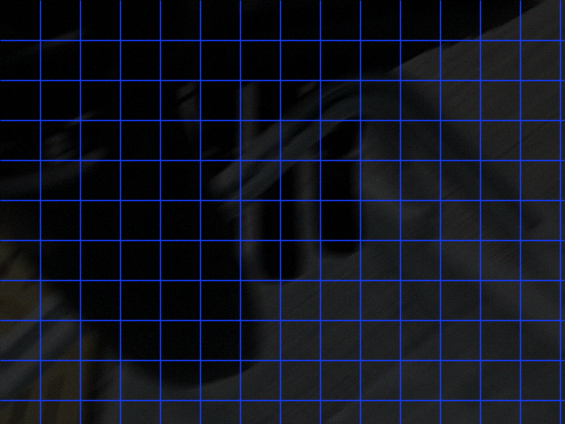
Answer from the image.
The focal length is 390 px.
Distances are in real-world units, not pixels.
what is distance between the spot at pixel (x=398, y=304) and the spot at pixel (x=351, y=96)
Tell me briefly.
Roughly 0.298 m.
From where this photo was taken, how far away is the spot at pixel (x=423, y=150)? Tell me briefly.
Maybe 0.096 m.
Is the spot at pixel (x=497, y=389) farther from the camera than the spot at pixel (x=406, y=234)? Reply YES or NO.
YES
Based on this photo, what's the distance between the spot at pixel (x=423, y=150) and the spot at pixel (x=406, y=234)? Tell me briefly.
Best guess: 0.176 m.
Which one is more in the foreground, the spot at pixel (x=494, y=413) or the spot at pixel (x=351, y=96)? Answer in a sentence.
The nearer one is the spot at pixel (x=351, y=96).
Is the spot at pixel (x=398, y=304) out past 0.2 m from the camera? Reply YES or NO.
YES
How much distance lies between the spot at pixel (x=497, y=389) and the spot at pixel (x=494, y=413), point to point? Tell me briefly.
Close to 0.035 m.
